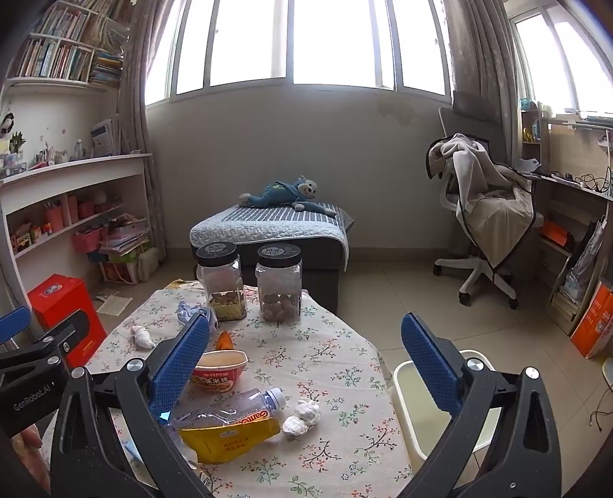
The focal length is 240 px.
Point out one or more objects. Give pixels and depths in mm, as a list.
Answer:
- white tissue wad [303, 416]: 267 mm
- white bin [418, 414]: 413 mm
- crushed plastic bottle [230, 412]: 251 mm
- yellow wrapper [230, 439]: 221 mm

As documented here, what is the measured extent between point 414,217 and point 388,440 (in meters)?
1.331

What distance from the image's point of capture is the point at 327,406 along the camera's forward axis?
1.024ft

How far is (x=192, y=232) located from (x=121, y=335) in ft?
1.596

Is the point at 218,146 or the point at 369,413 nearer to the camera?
the point at 369,413

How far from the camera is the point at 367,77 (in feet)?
3.623

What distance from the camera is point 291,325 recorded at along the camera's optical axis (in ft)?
1.647

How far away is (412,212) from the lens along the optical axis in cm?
134.7

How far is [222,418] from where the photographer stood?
24.1cm

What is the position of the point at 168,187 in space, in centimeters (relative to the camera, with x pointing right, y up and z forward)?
(-88.3, 40.0, 128.4)

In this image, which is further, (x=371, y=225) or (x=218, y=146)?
(x=371, y=225)

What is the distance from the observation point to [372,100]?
1111mm

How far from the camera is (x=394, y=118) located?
45.09 inches

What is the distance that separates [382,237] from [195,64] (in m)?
1.648

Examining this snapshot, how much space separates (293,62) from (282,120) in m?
0.380

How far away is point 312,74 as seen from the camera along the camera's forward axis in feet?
3.588

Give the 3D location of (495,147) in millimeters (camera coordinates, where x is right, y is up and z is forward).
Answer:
(1144, 627, 988)
